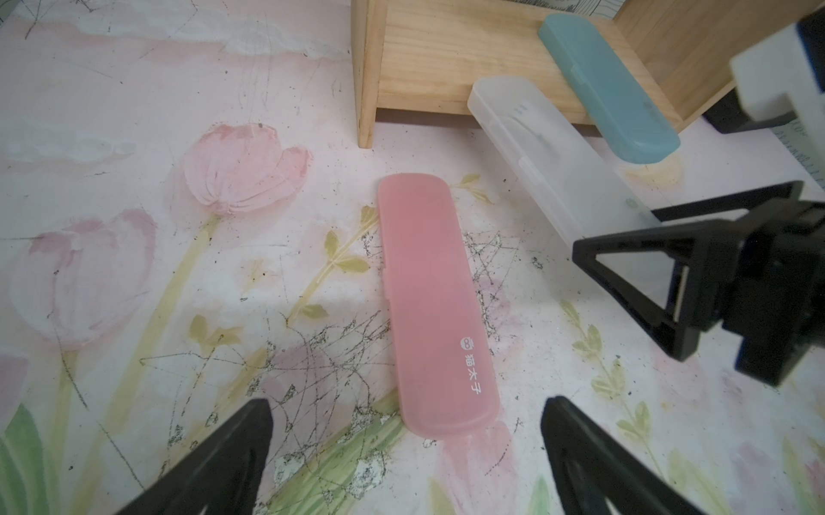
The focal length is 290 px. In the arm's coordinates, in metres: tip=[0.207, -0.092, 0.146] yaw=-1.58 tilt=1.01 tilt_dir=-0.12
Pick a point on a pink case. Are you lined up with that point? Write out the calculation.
Pink case: at (429, 290)
Where the gripper would land if lowered straight down: (374, 423)
Gap right in the picture ≈ 0.039 m
Gap up in the picture ≈ 0.090 m
Picture right, in the arm's axes = (cos(yaw), sin(yaw)) = (cos(-1.58), sin(-1.58)) = (-0.009, -1.000)
Picture up, in the arm's axes = (-sin(yaw), cos(yaw)) = (1.000, -0.009)
Move = gap right * picture right + gap up * picture up = 0.039 * (-0.009, -1.000) + 0.090 * (1.000, -0.009) = (0.090, -0.040) m
New position = tip + move = (0.207, -0.092) + (0.090, -0.040) = (0.297, -0.132) m
Distance to move = sqrt(0.090^2 + (-0.040)^2) = 0.098 m
Lined up (within 0.02 m)? 0.098 >= 0.02, so no
